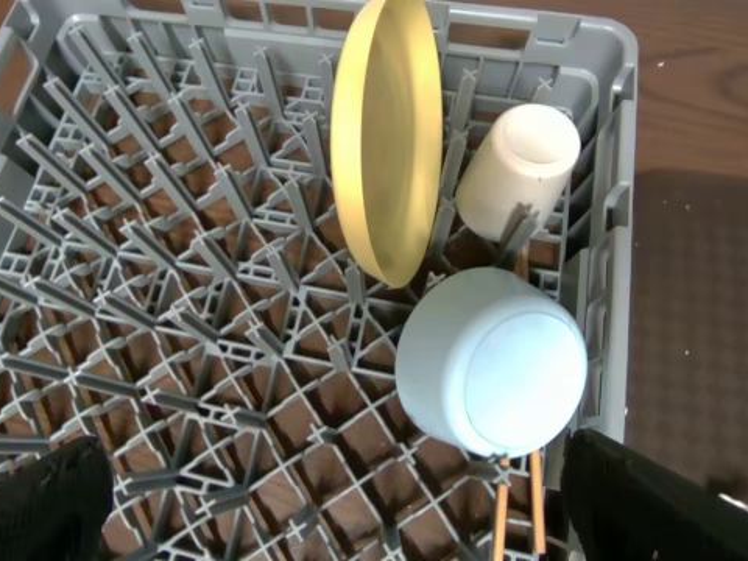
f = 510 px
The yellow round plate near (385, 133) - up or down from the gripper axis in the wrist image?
up
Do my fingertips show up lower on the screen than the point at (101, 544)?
no
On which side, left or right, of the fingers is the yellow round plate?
right
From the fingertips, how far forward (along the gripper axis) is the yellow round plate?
28.6 centimetres
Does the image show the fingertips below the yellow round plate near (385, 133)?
yes
